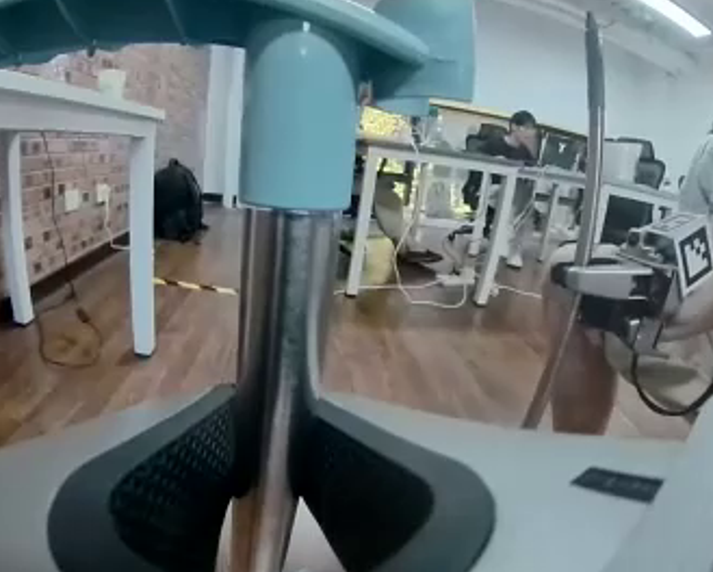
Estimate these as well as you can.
Prompt: Quick one: the spot at pixel (475, 343) or the spot at pixel (3, 235), which is farther out from the camera?
Response: spot at pixel (475, 343)

Prompt: So how far is the spot at pixel (497, 94) from the spot at pixel (506, 53)? I need it in feet. Number only.
Response: 1.8

Prompt: Please tell me the depth of the spot at pixel (506, 53) as seen from the camera. I need it in feet. Number only.
Response: 11.2

Prompt: Looking at this photo, what's the depth of the spot at pixel (497, 94)? I need it in feet. Number only.
Response: 11.9

Prompt: Does the spot at pixel (471, 289) appear deeper in the image than the spot at pixel (304, 287)?
Response: Yes

Prompt: What depth would a depth sensor at the camera report for the spot at pixel (29, 196)? I need it in feet. Number only.
Response: 2.7

